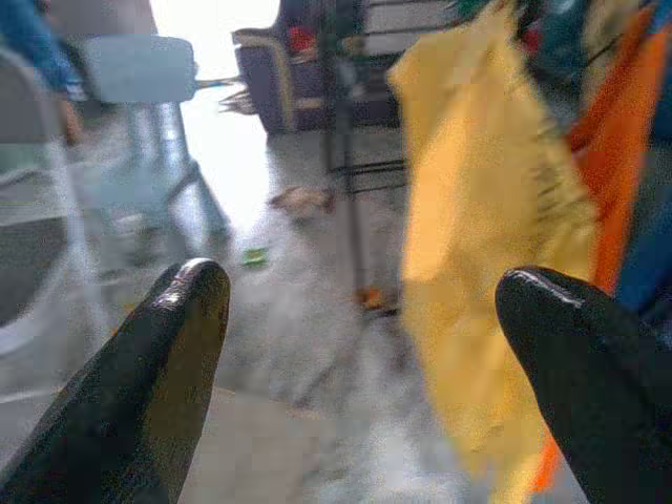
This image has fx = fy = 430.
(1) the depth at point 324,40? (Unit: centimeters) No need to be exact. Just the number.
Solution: 114
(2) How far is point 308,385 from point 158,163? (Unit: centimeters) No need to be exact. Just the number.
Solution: 81
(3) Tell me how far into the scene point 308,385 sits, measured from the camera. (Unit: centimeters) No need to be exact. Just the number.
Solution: 96
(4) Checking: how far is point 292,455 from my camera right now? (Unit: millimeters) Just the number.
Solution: 855
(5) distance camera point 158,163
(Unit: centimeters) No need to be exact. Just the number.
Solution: 128
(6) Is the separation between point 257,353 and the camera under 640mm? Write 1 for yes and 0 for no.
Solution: 0
